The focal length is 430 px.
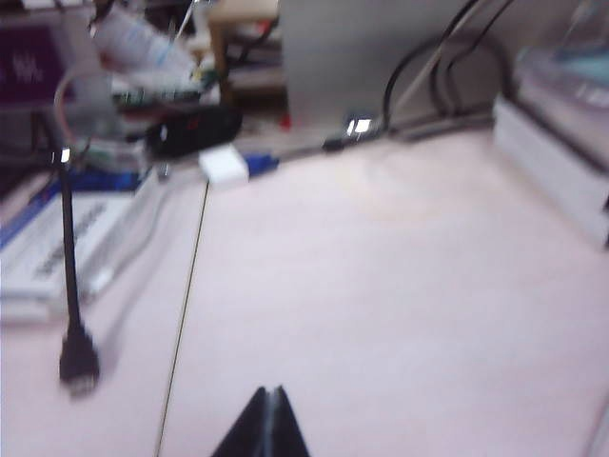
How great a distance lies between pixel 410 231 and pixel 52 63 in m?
0.413

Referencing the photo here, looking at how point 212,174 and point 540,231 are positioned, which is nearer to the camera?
point 540,231

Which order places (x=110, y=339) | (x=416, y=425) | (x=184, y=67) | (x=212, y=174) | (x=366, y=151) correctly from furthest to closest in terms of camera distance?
(x=184, y=67) → (x=366, y=151) → (x=212, y=174) → (x=110, y=339) → (x=416, y=425)

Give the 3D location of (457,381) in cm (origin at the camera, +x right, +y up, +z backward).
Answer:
(8.4, -8.8, -25.2)

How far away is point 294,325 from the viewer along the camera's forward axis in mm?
295

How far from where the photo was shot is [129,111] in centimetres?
53.0

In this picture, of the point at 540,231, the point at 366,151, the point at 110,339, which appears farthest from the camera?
the point at 366,151

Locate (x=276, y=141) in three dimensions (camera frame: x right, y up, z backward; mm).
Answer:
(-45, 111, -542)

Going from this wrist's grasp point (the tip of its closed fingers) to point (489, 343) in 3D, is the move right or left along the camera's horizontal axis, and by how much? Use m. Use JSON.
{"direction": "right", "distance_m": 0.120}

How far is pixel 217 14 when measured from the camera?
0.542m

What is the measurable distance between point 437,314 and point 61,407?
0.240m

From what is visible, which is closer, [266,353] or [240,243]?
[266,353]

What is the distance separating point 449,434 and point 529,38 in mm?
449

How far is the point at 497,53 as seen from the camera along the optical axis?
1.630ft

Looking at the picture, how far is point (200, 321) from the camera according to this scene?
0.304 m

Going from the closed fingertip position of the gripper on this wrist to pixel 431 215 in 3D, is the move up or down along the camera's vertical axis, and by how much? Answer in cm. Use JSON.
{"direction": "up", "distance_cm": 5.1}

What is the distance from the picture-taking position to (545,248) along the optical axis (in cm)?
34.4

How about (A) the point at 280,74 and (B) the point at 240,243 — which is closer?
(B) the point at 240,243

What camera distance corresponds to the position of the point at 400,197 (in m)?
0.420

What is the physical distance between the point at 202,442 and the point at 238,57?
1.505ft

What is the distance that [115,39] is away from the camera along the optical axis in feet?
1.823

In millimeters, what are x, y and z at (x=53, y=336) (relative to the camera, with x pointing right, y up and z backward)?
(-179, -74, -301)

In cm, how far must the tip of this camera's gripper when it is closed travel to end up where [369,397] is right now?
16.8

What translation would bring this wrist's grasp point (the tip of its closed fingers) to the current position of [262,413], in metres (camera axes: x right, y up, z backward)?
(-0.001, 0.001, 0.007)

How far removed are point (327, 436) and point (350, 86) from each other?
40.4 centimetres

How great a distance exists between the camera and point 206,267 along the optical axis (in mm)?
353

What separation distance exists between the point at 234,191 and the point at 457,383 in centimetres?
29.1
